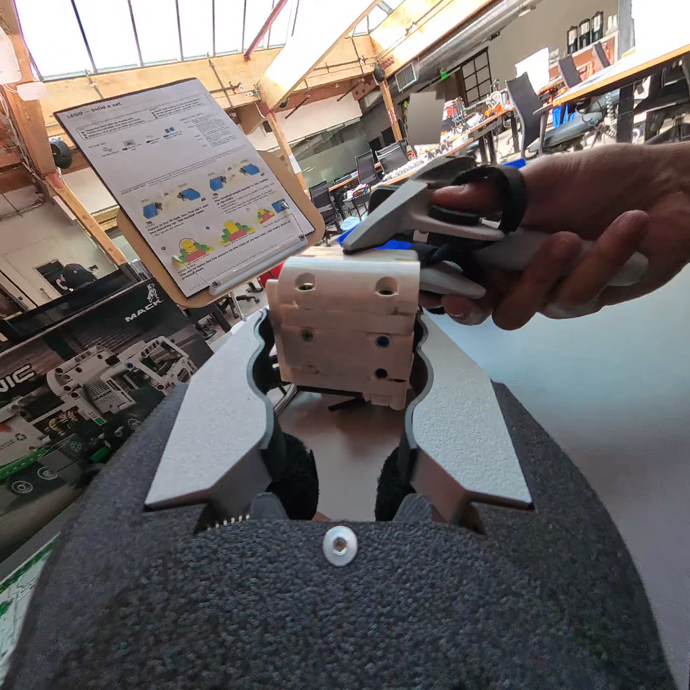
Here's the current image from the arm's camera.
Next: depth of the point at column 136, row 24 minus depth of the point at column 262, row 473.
The difference in camera distance, the point at column 136, row 24 minus the point at column 262, row 473, is 4524 millimeters.
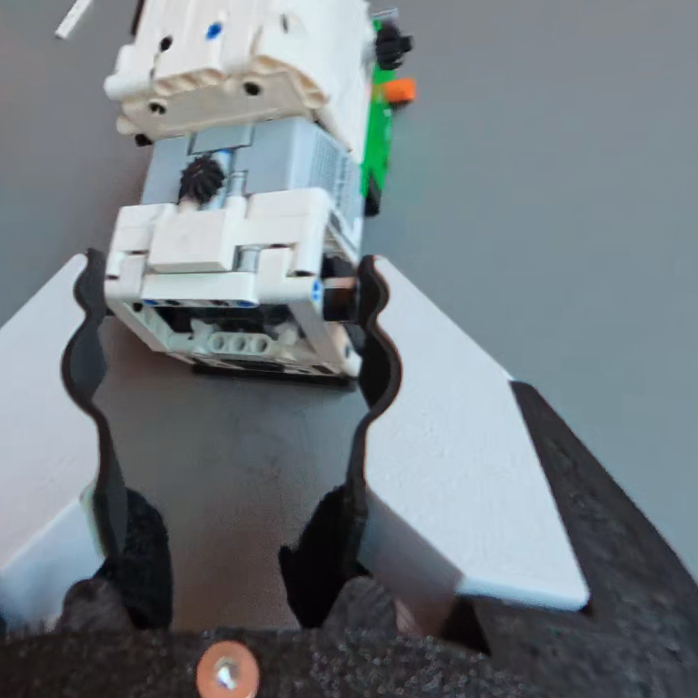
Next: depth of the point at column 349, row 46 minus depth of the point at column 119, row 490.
The difference in camera distance, the point at column 349, row 46 minus the point at column 119, row 490, is 82 millimeters.
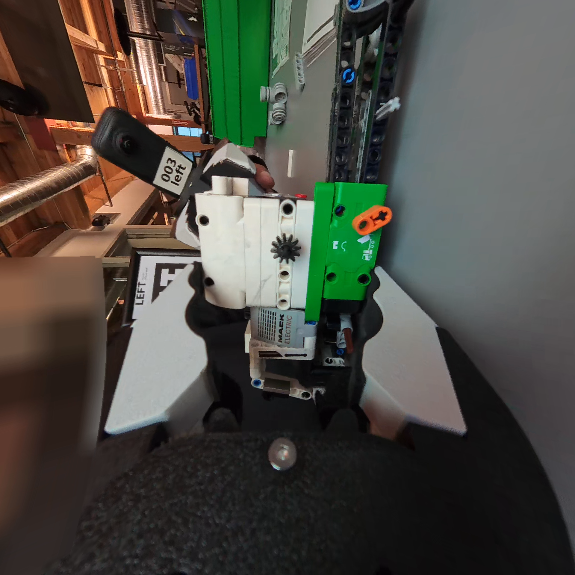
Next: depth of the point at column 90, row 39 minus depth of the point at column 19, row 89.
The difference in camera distance, the point at column 90, row 39 minus the point at column 19, row 89, is 1787 millimeters.
